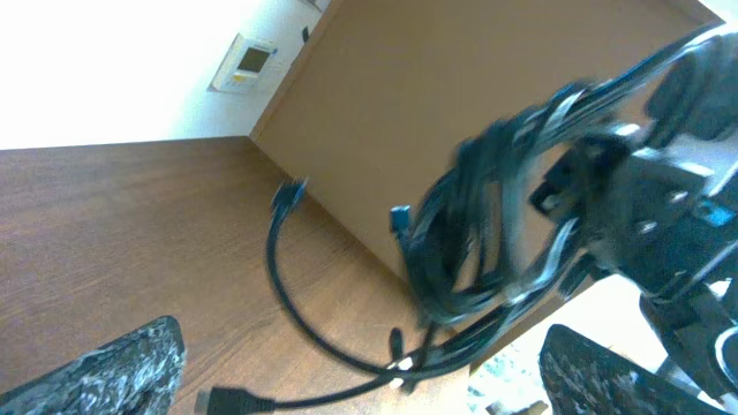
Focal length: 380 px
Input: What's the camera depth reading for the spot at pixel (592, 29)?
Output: Around 73.4 cm
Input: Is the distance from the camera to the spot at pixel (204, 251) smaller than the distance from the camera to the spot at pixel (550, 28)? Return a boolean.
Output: True
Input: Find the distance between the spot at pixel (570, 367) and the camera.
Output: Around 8.4 cm
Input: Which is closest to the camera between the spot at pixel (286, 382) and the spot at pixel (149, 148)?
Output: The spot at pixel (286, 382)
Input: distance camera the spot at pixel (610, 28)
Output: Around 72.3 cm
